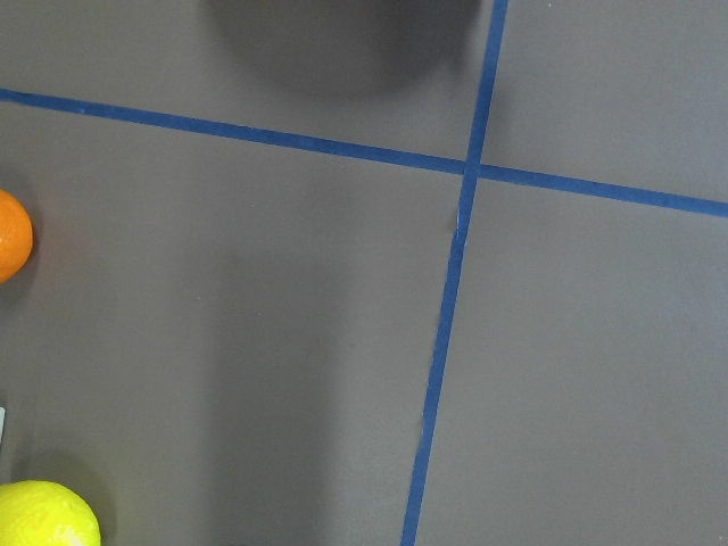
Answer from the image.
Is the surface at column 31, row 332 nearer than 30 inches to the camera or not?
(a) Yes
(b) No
a
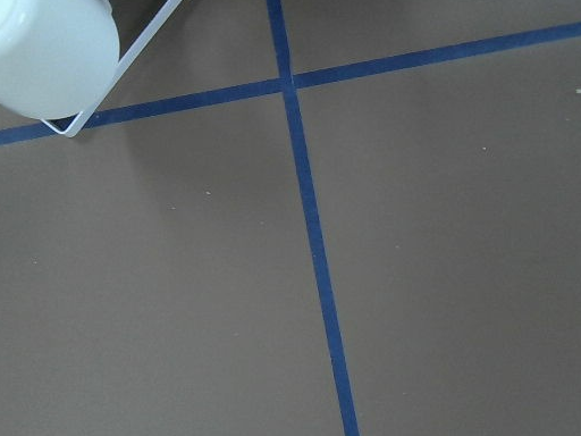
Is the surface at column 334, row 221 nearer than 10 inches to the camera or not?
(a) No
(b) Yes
a
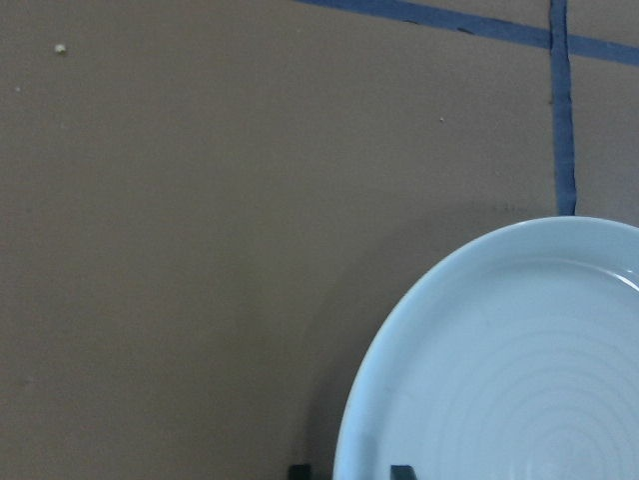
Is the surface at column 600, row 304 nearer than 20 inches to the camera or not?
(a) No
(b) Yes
b
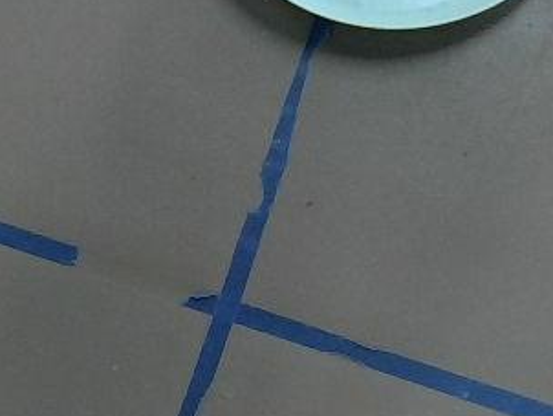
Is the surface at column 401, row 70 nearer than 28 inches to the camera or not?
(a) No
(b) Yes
b
